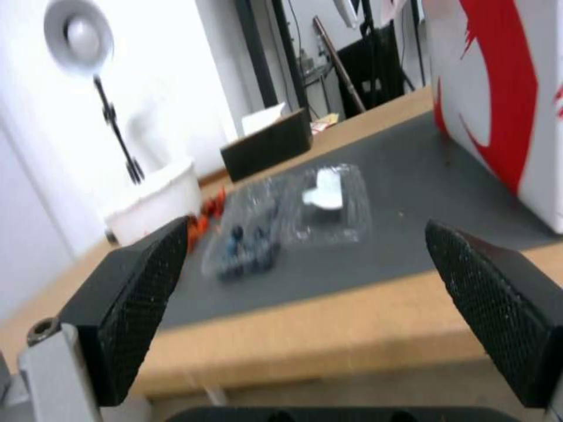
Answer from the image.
### How far from the camera would you say point column 188, row 283 is? In cm, please. A rough figure will do.
41

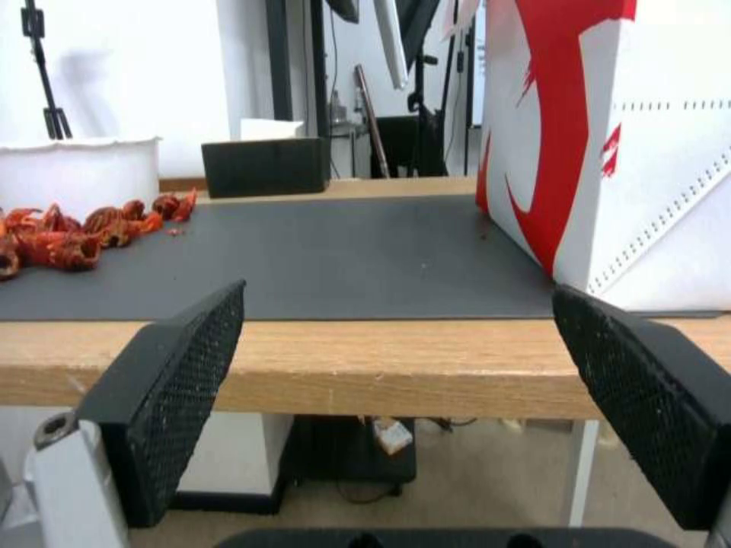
### How far from the camera would you say point column 99, row 97 is? In cm, please. A rough figure will do.
85

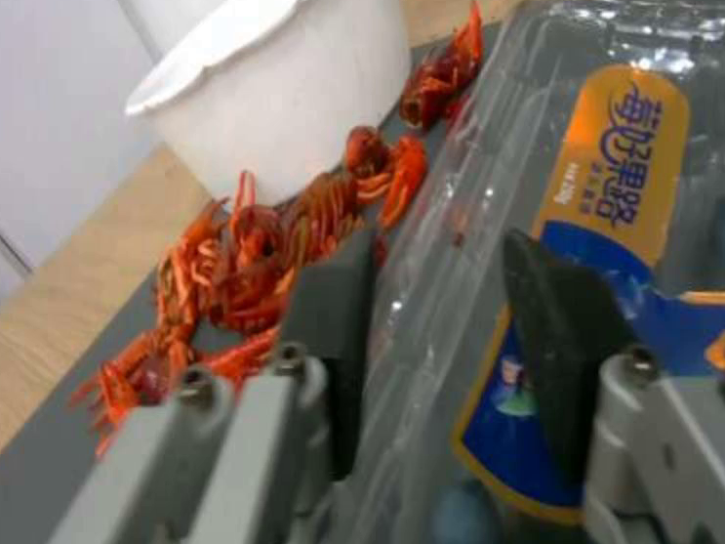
### How far from the camera would you say point column 6, row 479 is? In cm, please. A rough figure will do.
32

